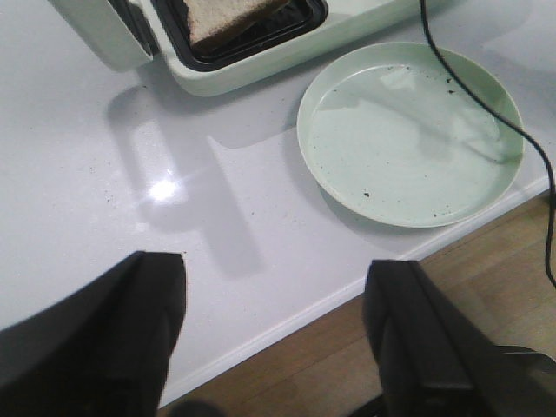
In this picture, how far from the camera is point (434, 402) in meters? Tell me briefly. From the lens, point (434, 402) is about 0.072 m away.
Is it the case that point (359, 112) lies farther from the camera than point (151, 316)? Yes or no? yes
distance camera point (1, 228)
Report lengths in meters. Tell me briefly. In camera coordinates, point (1, 228) has a depth of 0.362 m.
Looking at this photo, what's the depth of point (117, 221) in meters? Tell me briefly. Along the camera's viewing axis, point (117, 221) is 0.357 m out.
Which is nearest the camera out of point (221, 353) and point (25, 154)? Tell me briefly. Looking at point (221, 353) and point (25, 154), the camera sits closer to point (221, 353).
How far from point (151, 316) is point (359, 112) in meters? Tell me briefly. The distance separating point (359, 112) and point (151, 316) is roughly 0.326 m.
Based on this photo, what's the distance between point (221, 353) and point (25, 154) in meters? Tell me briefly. The segment joining point (221, 353) and point (25, 154) has a length of 0.257 m.
